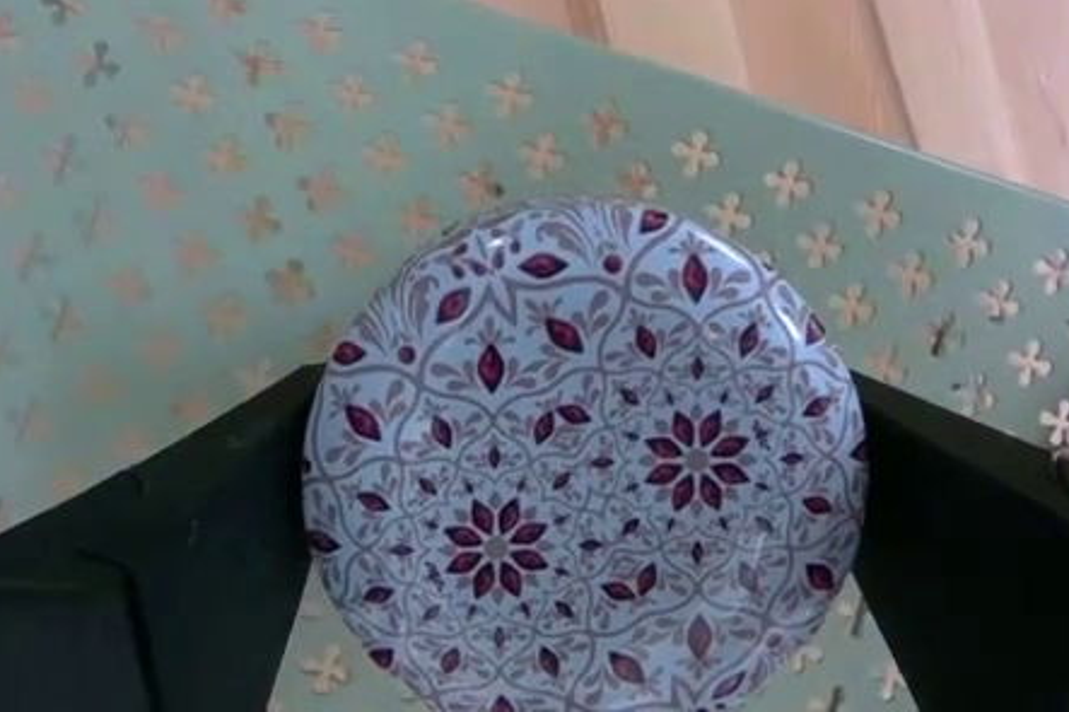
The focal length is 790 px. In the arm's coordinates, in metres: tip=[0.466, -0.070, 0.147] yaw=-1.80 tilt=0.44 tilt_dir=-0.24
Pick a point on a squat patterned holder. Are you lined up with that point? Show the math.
Squat patterned holder: pixel (587, 454)
Spot straight below the gripper: (588, 405)
Offset right in the image ≈ -0.002 m
Offset up in the image ≈ -0.003 m
Image right, in the arm's axes = (cos(yaw), sin(yaw)) = (cos(-1.80), sin(-1.80)) = (-0.227, -0.974)
Image up, in the arm's axes = (-sin(yaw), cos(yaw)) = (0.974, -0.227)
Move = offset right · image right + offset up · image up = -0.002 · (-0.227, -0.974) + (-0.003) · (0.974, -0.227) = (-0.002, 0.003) m
Target = tip + move = (0.466, -0.070) + (-0.002, 0.003) = (0.464, -0.067) m
Length of the move = √((-0.002)² + 0.003²) = 0.004 m
Lined up (within 0.02 m)? 0.004 < 0.02, so yes
